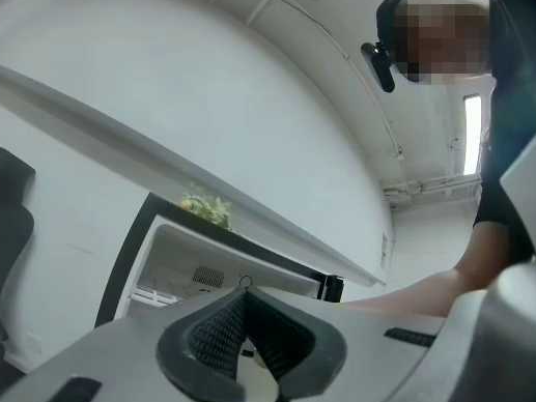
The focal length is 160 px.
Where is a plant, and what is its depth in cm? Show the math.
Position in the image: (205, 205)
Edge pixels: (185, 194), (229, 216)
Apparent size = √((229 − 185)² + (216 − 194)²) = 49 px
Real size ≈ 13.5 cm
Distance = focal length × real size ÷ apparent size = 160 × 13.5 ÷ 49 = 44.1 cm
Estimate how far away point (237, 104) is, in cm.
74.7
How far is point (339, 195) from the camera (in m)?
1.198
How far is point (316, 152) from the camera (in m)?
1.078
